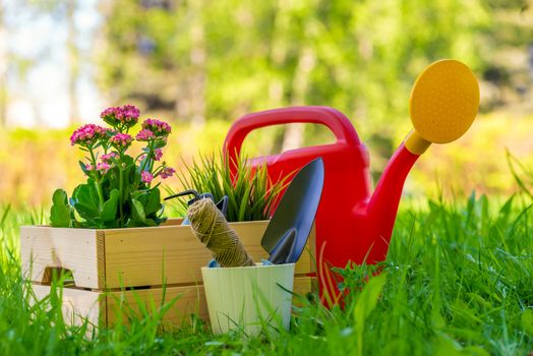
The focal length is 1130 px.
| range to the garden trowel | 1.5 m |
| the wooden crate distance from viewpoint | 1.5 m |
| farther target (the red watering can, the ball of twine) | the red watering can |
